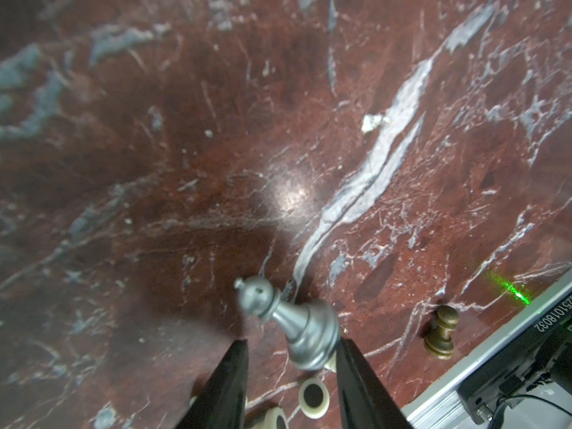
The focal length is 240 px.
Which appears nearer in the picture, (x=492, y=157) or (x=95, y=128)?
(x=95, y=128)

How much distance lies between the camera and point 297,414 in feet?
0.46

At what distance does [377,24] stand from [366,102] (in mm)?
20

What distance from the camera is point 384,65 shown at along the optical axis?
0.08 metres

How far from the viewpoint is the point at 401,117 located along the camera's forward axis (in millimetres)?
87

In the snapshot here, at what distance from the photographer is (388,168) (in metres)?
0.09

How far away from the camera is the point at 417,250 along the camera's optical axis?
117 millimetres

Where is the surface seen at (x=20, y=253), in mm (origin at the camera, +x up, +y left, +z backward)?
(-10, 73, -68)

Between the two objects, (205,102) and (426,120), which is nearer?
(205,102)

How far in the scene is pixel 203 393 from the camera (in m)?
0.07

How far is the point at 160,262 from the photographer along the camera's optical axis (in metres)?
0.08

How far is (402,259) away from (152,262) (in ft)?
0.35

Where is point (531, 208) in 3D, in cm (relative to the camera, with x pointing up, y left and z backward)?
(0.3, -14.1, -13.3)

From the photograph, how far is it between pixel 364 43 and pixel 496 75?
0.201 feet

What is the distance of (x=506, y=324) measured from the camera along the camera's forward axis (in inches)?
7.35

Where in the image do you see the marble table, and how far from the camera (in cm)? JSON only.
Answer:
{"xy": [135, 167], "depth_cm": 6.8}

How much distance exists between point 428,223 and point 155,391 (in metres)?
0.14

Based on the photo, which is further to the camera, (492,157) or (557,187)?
(557,187)
